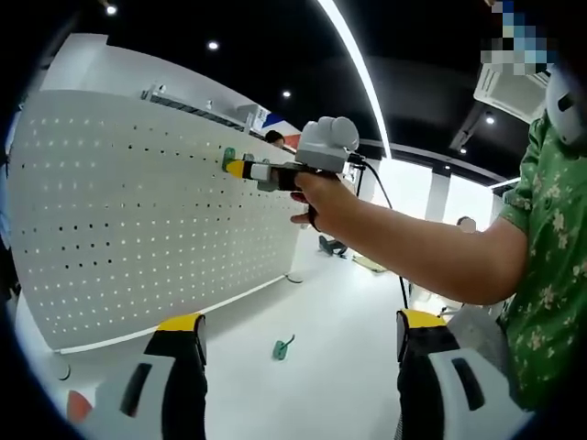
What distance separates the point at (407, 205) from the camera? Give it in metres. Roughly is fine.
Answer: 5.05 m
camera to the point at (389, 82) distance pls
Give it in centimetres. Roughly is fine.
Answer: 210 cm
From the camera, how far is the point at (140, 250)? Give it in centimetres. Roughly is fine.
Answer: 21 cm
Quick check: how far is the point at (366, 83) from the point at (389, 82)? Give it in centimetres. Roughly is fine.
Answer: 68 cm
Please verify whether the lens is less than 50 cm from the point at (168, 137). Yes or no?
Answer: yes
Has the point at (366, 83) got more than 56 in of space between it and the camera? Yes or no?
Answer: yes
